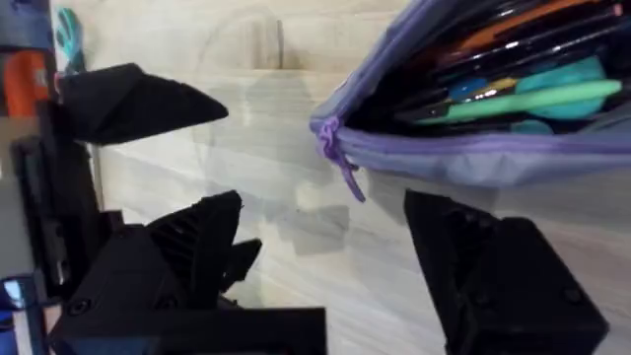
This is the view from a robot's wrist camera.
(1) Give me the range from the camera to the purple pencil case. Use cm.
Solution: 17.4 centimeters
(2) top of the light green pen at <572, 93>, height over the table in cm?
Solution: 3.8 centimeters
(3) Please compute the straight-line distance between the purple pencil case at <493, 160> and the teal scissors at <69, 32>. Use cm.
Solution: 71.3 centimeters
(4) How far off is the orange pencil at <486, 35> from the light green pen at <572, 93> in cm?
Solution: 5.8 centimeters
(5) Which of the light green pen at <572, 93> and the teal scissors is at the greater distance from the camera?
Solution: The teal scissors
